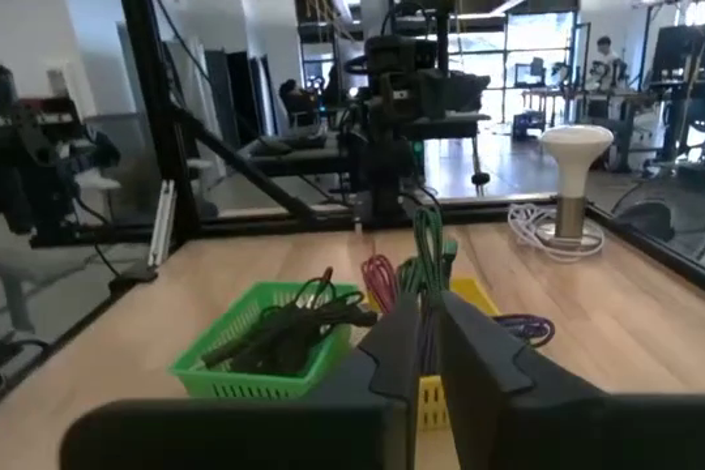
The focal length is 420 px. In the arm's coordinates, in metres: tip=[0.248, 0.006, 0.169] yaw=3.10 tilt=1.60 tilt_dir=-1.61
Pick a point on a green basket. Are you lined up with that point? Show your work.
Green basket: pixel (208, 384)
Going straight down, the gripper lands: below the image
Error right in the image ≈ -0.148 m
Error up in the image ≈ 0.153 m
Image right, in the arm's axes = (cos(yaw), sin(yaw)) = (cos(3.10), sin(3.10)) = (-0.999, 0.042)
Image up, in the arm's axes = (-sin(yaw), cos(yaw)) = (-0.042, -0.999)
Move = error right × image right + error up × image up = -0.148 × (-0.999, 0.042) + 0.153 × (-0.042, -0.999) = (0.141, -0.159) m
Target = tip + move = (0.248, 0.006) + (0.141, -0.159) = (0.389, -0.153) m
Distance to move = √(0.141² + (-0.159)²) = 0.213 m
Lined up (within 0.02 m)? 0.213 ≥ 0.02, so no
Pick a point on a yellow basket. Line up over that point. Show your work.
Yellow basket: pixel (428, 419)
Going straight down, the gripper lands: below the image
Error right in the image ≈ 0.009 m
Error up in the image ≈ 0.150 m
Image right, in the arm's axes = (cos(yaw), sin(yaw)) = (cos(3.10), sin(3.10)) = (-0.999, 0.042)
Image up, in the arm's axes = (-sin(yaw), cos(yaw)) = (-0.042, -0.999)
Move = error right × image right + error up × image up = 0.009 × (-0.999, 0.042) + 0.150 × (-0.042, -0.999) = (-0.015, -0.149) m
Target = tip + move = (0.248, 0.006) + (-0.015, -0.149) = (0.233, -0.143) m
Distance to move = √((-0.015)² + (-0.149)²) = 0.150 m
Lined up before moving (within 0.02 m)? 0.150 ≥ 0.02, so no
